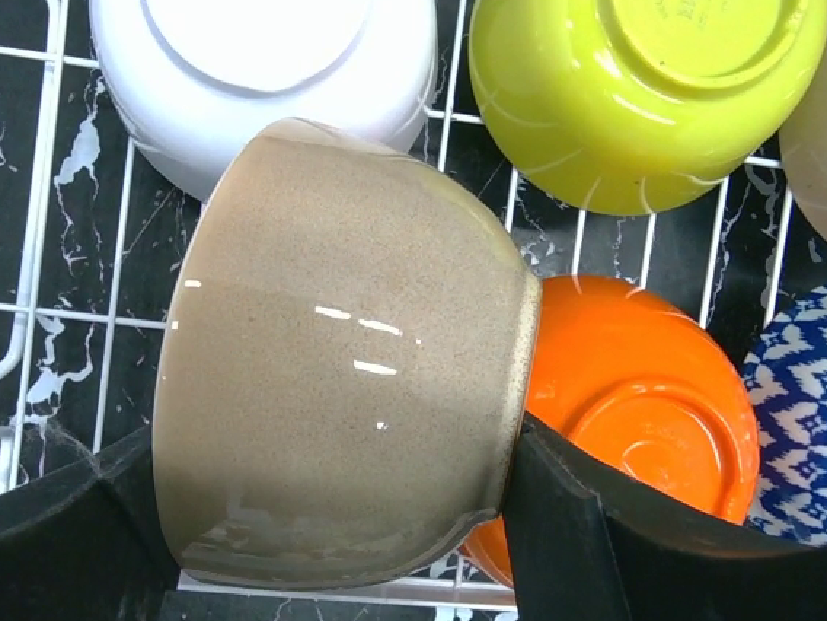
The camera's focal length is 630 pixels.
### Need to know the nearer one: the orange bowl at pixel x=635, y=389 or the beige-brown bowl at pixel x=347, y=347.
beige-brown bowl

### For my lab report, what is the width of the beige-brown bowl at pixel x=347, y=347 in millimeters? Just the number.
64

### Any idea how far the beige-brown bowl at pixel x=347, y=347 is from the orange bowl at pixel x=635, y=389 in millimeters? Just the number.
105

